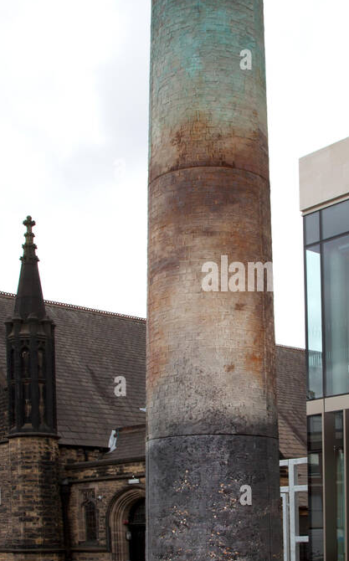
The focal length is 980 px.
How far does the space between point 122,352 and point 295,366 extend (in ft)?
29.2

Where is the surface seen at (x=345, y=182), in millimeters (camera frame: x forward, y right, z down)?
(17432, 3044, -1755)

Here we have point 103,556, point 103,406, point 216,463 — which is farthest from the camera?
point 103,406

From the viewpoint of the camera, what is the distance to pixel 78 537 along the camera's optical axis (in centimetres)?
2971

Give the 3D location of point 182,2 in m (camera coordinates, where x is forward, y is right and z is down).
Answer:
(9.98, 0.09, -2.79)

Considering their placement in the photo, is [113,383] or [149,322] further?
[113,383]

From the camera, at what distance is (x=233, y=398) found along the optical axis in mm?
9129

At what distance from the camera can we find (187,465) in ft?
29.7

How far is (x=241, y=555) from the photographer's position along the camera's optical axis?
8899 mm

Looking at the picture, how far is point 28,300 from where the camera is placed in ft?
101

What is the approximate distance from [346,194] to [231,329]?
8822 mm

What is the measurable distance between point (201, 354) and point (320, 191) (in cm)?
943

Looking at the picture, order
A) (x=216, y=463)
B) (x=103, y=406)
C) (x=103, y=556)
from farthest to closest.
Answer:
(x=103, y=406) → (x=103, y=556) → (x=216, y=463)

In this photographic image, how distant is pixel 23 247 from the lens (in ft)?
101

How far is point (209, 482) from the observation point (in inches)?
353

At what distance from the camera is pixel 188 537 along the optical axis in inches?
352

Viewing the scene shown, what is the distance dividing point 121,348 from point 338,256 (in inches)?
885

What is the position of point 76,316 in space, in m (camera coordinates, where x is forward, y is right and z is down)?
(40.47, -3.98, 1.49)

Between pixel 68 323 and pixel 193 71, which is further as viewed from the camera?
pixel 68 323

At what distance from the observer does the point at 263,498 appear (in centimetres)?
917

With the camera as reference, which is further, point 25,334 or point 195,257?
point 25,334

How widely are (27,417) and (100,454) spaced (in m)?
3.00

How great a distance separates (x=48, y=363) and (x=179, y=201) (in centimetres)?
2143
